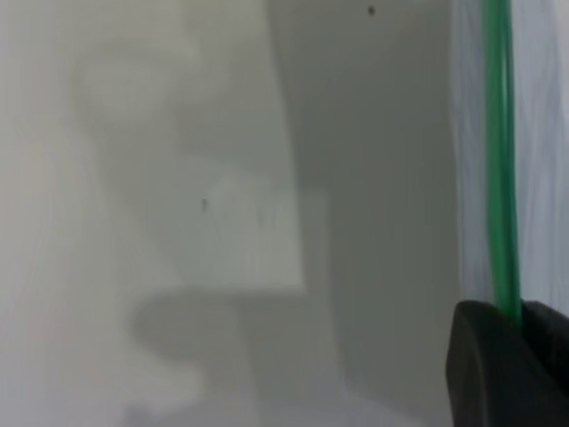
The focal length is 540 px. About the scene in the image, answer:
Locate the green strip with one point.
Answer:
(502,178)

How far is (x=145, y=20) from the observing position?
298mm

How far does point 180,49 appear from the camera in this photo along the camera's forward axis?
11.72 inches

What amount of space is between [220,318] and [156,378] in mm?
43

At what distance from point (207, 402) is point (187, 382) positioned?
0.01 meters

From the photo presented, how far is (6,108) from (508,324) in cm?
26.9

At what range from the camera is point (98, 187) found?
11.16 inches

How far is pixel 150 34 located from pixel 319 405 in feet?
0.71

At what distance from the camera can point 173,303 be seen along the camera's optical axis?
28.0 cm

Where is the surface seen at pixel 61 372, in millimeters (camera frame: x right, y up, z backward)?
(-112, -75, -271)

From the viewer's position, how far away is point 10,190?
0.915ft

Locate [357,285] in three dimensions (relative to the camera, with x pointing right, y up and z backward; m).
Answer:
(0.036, -0.035, -0.292)

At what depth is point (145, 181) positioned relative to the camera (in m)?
0.29

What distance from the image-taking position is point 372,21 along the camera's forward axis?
0.31m

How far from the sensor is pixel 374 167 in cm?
30.1
